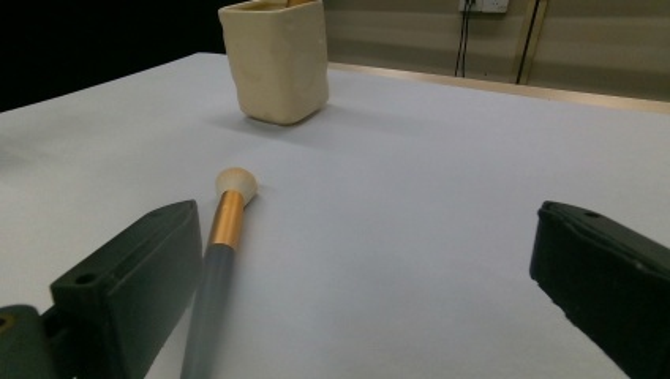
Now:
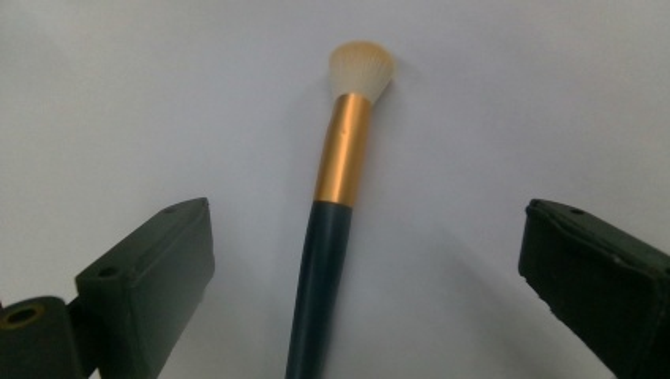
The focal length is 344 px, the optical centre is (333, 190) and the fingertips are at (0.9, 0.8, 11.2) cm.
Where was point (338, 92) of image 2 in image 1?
[222, 193]
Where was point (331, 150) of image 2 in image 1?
[220, 215]
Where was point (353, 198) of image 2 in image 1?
[237, 248]
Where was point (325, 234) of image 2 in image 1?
[219, 263]
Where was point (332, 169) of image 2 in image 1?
[222, 225]
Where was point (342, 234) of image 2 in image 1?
[231, 263]
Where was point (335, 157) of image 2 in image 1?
[223, 220]
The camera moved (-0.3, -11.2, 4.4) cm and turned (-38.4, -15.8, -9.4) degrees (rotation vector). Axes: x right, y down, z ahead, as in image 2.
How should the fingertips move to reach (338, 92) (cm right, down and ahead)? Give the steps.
Match in image 1: (222, 193)
Lens distortion: small
Without the rotation = (222, 193) rotated by (38.4, 15.8, 9.4) degrees = (331, -87)
Disparity in y = -87 − 92 = -179 px
Pixels from centre = -87 − 190 = -277 px
Depth = (focal length × move down − pixels from centre × move ahead) ÷ disparity = (344 × (-11.2) − (-277) × 4.4) ÷ (-179) = (-3852.8 − (-1218.8)) ÷ (-179) = -2634 ÷ (-179) = 14.7 cm
Right of the camera = (x − centre x) × depth ÷ focal length = (338 − 333) × 14.7 ÷ 344 = 0.2 cm
Down from the camera = (y − centre y) × depth ÷ focal length = (92 − 190) × 14.7 ÷ 344 = -4.2 cm
From the fingertips = (right, down, depth) − fingertips = (0.2, -4.2, 14.7) − (0.9, 0.8, 11.2) = (-0.7, -5.0, 3.5) cm
If I closed now, would that point be between the fingertips? no
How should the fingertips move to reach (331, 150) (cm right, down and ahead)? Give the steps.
Match in image 1: (220, 215)
Lens distortion: small
Without the rotation = (220, 215) rotated by (38.4, 15.8, 9.4) degrees = (328, -54)
Disparity in y = -54 − 150 = -204 px
Pixels from centre = -54 − 190 = -244 px
Depth = (focal length × move down − pixels from centre × move ahead) ÷ disparity = (344 × (-11.2) − (-244) × 4.4) ÷ (-204) = (-3852.8 − (-1073.6)) ÷ (-204) = -2779.2 ÷ (-204) = 13.6 cm
Right of the camera = (x − centre x) × depth ÷ focal length = (331 − 333) × 13.6 ÷ 344 = -0.1 cm
Down from the camera = (y − centre y) × depth ÷ focal length = (150 − 190) × 13.6 ÷ 344 = -1.6 cm
From the fingertips = (right, down, depth) − fingertips = (-0.1, -1.6, 13.6) − (0.9, 0.8, 11.2) = (-1.0, -2.4, 2.4) cm
If I closed now, would that point be between the fingertips? no
